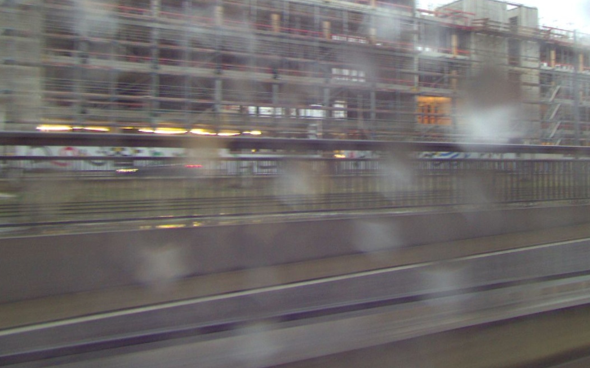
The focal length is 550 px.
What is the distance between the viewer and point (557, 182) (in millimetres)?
3861

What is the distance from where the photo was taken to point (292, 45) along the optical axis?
53.4 m

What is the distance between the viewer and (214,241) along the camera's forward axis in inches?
337

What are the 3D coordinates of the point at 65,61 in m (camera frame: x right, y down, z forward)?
(-16.65, -8.61, 40.38)

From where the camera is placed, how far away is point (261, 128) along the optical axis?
48.6m

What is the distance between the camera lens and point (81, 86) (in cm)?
4242

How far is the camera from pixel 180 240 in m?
8.29

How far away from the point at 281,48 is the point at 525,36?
31106 millimetres

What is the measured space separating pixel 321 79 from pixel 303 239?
42.1 metres

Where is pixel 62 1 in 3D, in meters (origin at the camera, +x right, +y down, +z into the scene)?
(-3.60, -2.73, 8.56)

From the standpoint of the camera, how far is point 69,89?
40370 millimetres

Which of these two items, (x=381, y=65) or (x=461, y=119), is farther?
(x=461, y=119)

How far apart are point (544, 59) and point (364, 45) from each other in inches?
1080

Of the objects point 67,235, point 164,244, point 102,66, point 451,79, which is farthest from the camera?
point 451,79

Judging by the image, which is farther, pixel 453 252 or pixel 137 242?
pixel 453 252

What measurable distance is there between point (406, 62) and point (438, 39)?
9809mm

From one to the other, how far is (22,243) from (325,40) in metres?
47.3

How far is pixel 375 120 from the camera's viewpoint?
181 feet

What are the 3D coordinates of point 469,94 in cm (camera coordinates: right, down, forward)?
(1959, -968, 6111)

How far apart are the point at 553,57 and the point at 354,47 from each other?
29190mm

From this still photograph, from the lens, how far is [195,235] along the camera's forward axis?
842cm

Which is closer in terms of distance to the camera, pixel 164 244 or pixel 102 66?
pixel 164 244

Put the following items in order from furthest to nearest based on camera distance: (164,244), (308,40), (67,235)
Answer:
(308,40) > (164,244) > (67,235)
